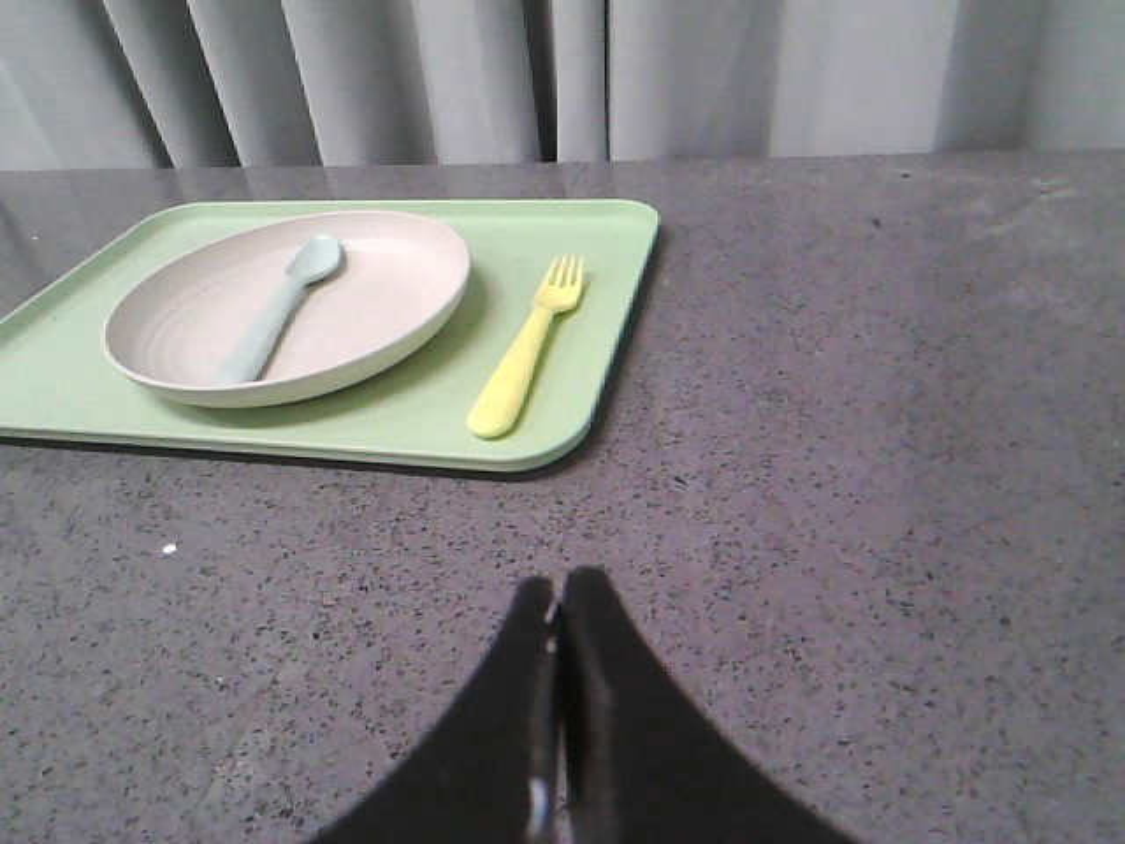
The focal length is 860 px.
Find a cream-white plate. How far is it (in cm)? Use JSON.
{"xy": [173, 329], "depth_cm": 49.2}
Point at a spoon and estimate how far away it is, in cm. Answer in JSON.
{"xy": [319, 259], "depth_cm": 54.3}
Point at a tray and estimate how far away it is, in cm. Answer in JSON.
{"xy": [64, 394], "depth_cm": 46.9}
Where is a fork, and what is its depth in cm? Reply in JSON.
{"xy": [494, 414], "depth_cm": 39.4}
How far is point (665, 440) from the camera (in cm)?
38.0
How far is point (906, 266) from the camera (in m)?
0.48
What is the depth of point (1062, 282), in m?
0.45
